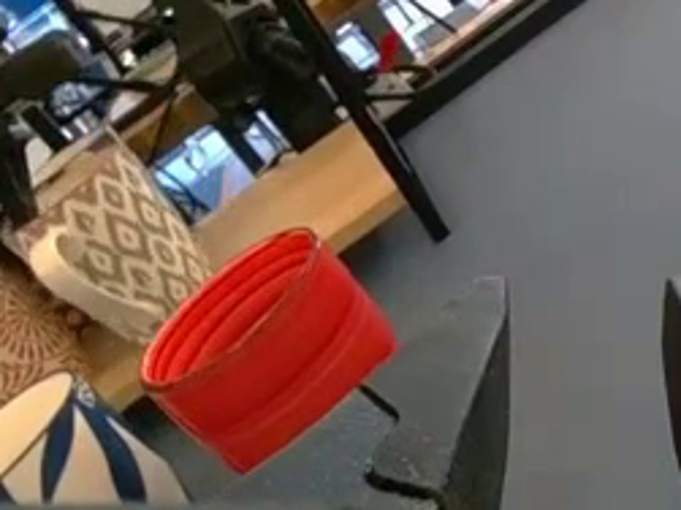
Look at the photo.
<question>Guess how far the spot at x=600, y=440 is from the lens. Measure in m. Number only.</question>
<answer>0.30</answer>
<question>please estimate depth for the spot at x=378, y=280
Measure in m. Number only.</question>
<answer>0.49</answer>
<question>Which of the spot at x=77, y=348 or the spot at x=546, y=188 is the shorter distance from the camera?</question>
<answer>spot at x=546, y=188</answer>
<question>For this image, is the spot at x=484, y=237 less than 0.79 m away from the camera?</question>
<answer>Yes.</answer>
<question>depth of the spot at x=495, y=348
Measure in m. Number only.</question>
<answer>0.09</answer>
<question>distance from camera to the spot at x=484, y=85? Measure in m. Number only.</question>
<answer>0.62</answer>
